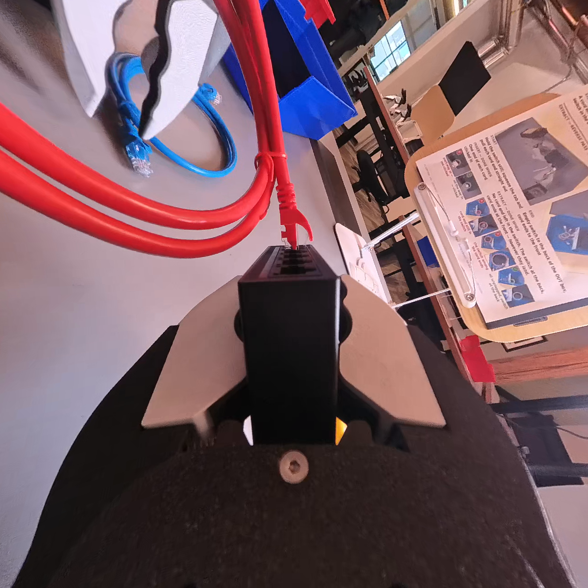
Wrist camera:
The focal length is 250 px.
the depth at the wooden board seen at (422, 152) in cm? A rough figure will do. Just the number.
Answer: 42
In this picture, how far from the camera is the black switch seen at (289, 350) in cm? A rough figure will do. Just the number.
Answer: 6
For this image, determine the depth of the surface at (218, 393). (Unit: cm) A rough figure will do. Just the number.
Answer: 7
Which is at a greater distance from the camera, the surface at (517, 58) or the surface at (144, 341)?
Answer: surface at (517, 58)
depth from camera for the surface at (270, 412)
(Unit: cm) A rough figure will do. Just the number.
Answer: 7
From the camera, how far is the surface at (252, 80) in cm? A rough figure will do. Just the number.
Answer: 10
